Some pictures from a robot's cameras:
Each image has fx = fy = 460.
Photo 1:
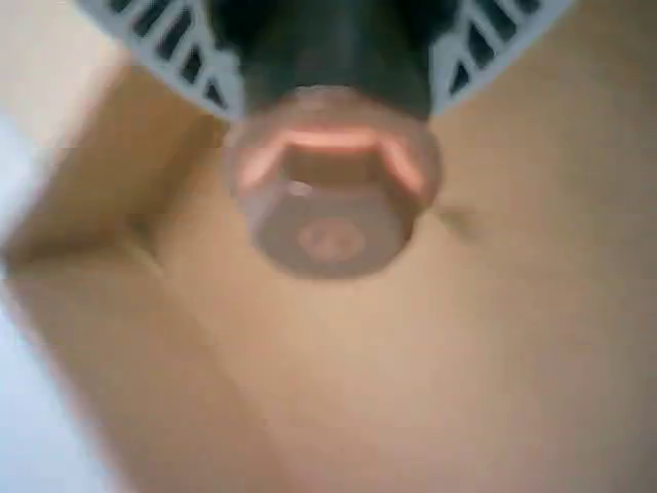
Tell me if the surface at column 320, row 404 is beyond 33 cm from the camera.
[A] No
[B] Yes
[A]
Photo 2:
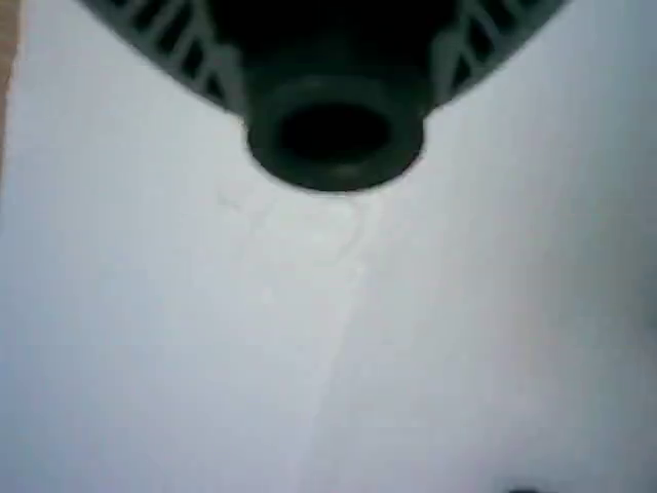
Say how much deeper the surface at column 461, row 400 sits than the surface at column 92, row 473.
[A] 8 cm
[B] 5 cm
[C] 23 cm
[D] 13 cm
[B]
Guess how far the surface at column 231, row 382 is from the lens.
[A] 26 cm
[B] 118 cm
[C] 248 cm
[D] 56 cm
[A]
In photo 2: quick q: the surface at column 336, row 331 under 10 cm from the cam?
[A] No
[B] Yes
[A]
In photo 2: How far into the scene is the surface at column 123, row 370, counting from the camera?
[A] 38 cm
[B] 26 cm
[B]
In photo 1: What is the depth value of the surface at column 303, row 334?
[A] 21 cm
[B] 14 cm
[A]
